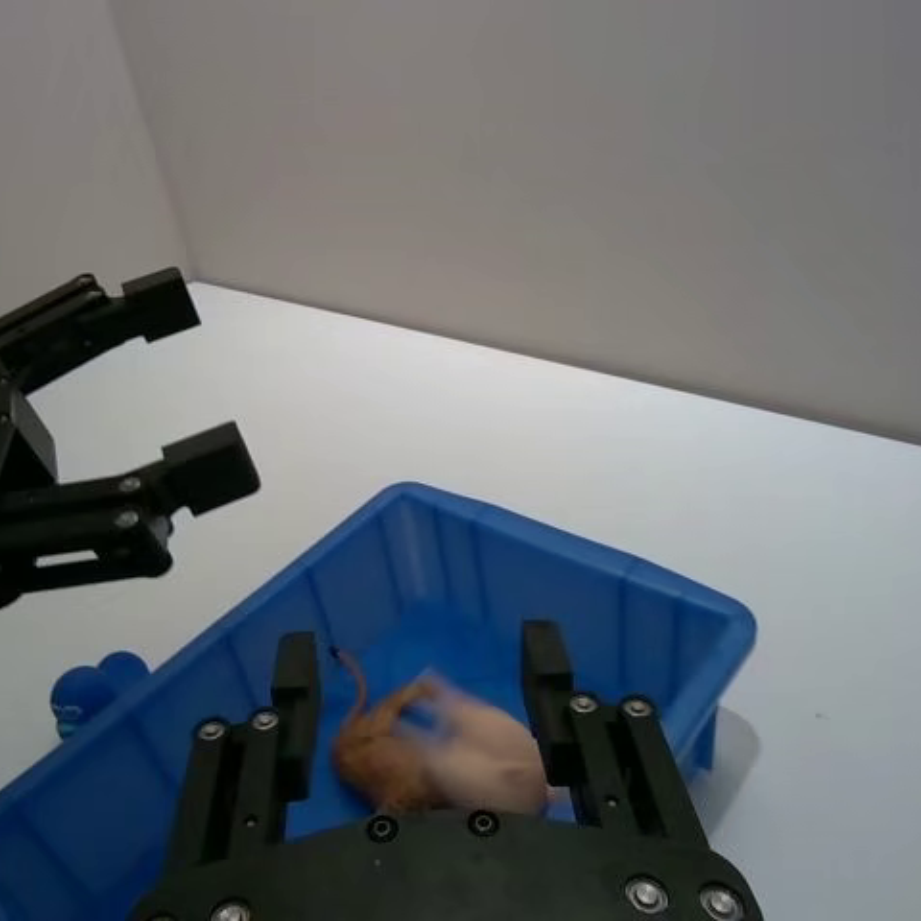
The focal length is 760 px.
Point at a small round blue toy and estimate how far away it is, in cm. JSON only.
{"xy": [83, 691], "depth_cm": 33.7}
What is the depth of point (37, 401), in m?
0.707
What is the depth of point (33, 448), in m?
0.190
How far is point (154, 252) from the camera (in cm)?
85.9
